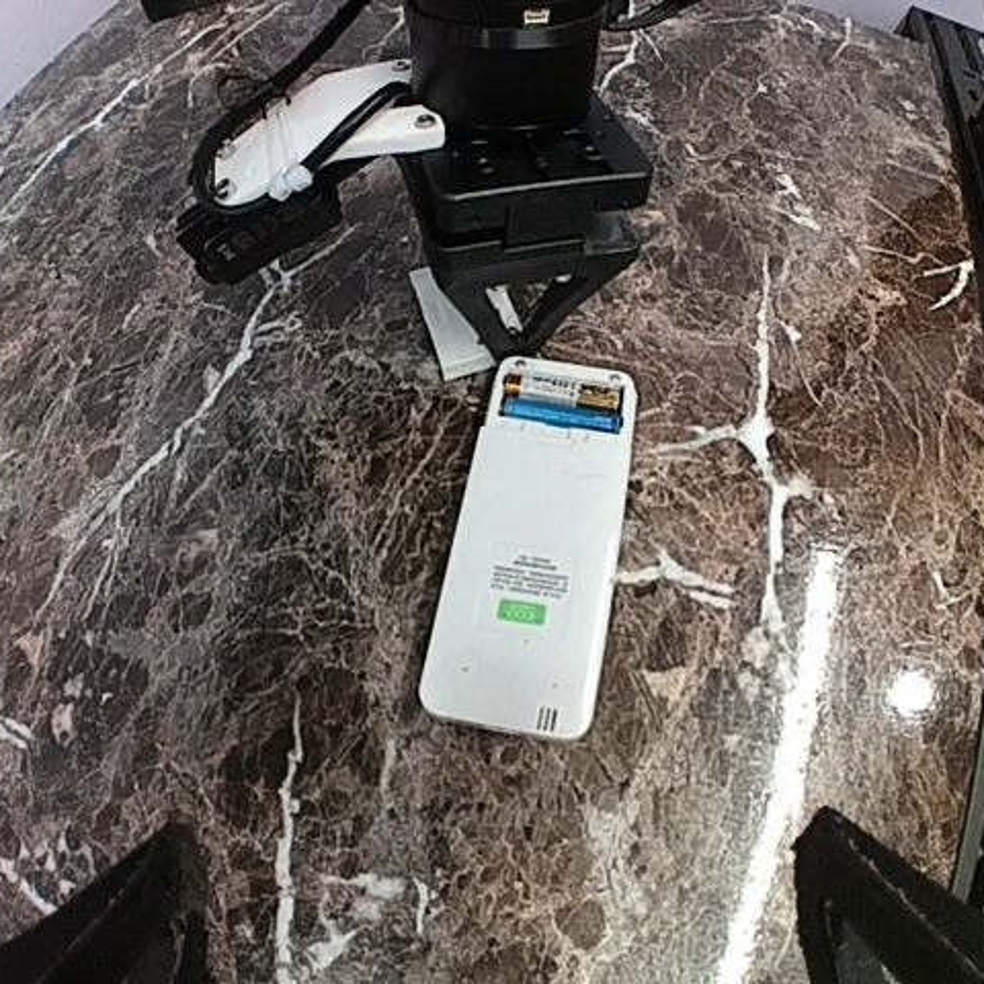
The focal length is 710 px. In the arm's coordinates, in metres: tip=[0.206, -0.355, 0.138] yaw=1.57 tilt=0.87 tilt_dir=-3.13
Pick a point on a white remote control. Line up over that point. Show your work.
White remote control: at (525, 575)
Going straight down, the gripper lands at: (510, 839)
Gap right in the image ≈ 0.007 m
Gap up in the image ≈ 0.083 m
Image right, in the arm's axes = (cos(yaw), sin(yaw)) = (cos(1.57), sin(1.57)) = (0.001, 1.000)
Image up, in the arm's axes = (-sin(yaw), cos(yaw)) = (-1.000, 0.001)
Move = gap right * image right + gap up * image up = 0.007 * (0.001, 1.000) + 0.083 * (-1.000, 0.001) = (-0.083, 0.007) m
Goal = tip + move = (0.206, -0.355) + (-0.083, 0.007) = (0.123, -0.348) m
Length of the move = sqrt((-0.083)^2 + 0.007^2) = 0.083 m
Lined up before moving (within 0.02 m)? 0.083 >= 0.02, so no
